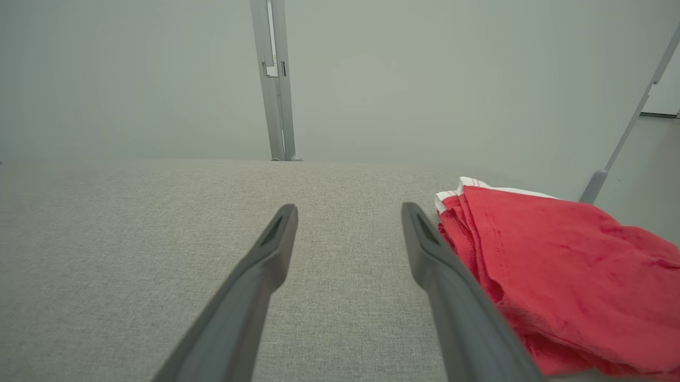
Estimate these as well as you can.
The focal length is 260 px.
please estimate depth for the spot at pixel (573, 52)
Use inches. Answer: 24.4 in.
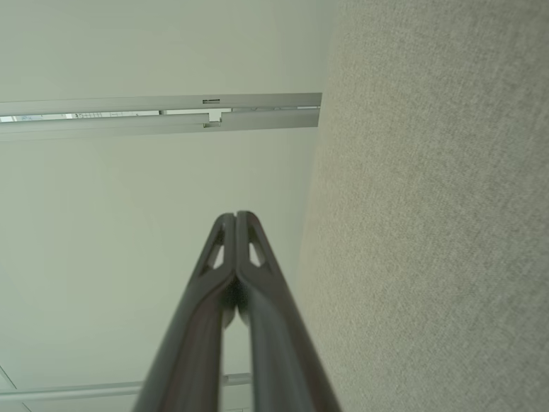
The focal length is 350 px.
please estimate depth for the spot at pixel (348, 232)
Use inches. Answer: 12.6 in.
